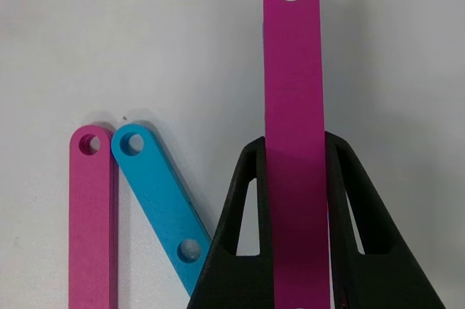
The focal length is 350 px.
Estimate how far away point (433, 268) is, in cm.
14.5
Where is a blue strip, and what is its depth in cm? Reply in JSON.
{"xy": [159, 195], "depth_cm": 14.5}
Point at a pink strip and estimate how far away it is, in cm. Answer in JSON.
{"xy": [294, 141], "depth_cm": 12.2}
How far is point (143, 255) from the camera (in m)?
0.15
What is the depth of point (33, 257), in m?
0.15
